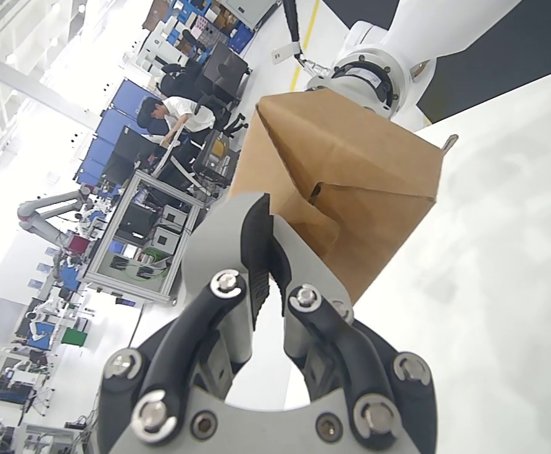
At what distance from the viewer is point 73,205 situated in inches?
123.53

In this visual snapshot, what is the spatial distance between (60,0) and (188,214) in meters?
7.045

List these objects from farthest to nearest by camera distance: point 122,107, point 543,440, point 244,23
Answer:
point 122,107, point 244,23, point 543,440

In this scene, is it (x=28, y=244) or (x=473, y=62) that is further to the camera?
(x=28, y=244)

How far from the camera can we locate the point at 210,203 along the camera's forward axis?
345.1cm

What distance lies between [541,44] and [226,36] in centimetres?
685.4

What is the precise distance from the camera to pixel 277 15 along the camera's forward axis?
4.852 metres

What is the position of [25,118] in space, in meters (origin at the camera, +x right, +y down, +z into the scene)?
(-5.668, -2.458, 6.202)

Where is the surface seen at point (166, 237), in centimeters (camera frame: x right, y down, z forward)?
(-117.4, 11.3, 314.0)

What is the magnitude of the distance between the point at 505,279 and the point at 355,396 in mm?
441

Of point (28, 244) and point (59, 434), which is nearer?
point (59, 434)

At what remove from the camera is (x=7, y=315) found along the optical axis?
6.022m

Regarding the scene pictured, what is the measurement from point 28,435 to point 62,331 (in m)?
3.352

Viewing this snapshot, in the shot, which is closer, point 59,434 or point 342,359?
point 342,359

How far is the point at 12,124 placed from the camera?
6115mm

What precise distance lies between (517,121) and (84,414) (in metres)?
5.435

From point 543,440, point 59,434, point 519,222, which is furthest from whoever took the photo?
point 59,434

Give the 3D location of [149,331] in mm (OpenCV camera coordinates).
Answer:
(-1447, 1195, 3324)

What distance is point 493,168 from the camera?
46.3 centimetres

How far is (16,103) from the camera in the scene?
20.076 ft

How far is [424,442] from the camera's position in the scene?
0.208 ft

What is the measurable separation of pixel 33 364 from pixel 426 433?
875.9 cm

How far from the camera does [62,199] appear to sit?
9.818 feet
